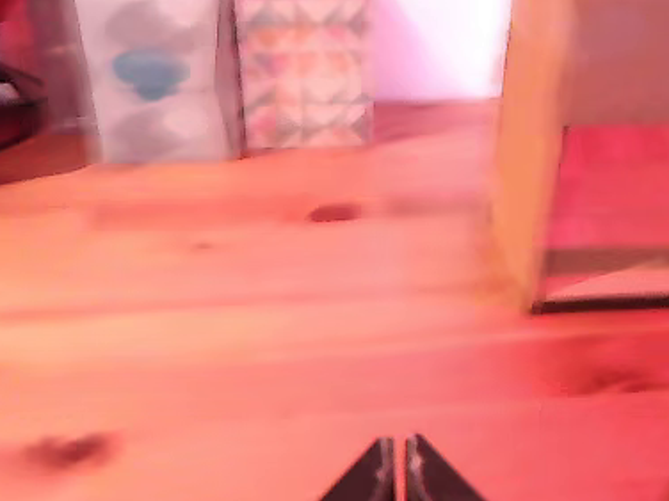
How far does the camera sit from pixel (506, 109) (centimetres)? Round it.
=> 45 centimetres
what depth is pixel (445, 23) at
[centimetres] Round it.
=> 72 centimetres
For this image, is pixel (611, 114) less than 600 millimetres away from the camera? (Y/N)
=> Y
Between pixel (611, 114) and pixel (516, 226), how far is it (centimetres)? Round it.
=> 9 centimetres
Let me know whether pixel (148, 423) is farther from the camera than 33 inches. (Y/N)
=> N
